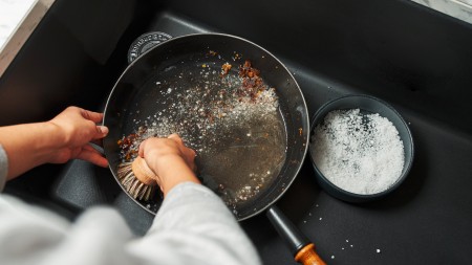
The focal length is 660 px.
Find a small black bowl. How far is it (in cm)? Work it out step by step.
Location: (364, 108)
Opposite edges: (357, 201), (368, 95)
Span in pixels = sqrt((368 - 357)^2 + (201 - 95)^2) = 107 px
Physical span: about 14.4 cm
Depth = focal length * physical span / span in pixels = 660 * 14.4 / 107 = 88.8 cm
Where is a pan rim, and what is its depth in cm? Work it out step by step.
Location: (257, 47)
Opposite edges: (116, 81), (307, 139)
Span in pixels = sqrt((307 - 116)^2 + (139 - 81)^2) = 200 px
Physical span: about 26.6 cm
Depth = focal length * physical span / span in pixels = 660 * 26.6 / 200 = 87.8 cm
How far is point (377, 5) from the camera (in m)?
0.83
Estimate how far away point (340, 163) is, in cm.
89.4
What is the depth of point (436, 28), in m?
0.82
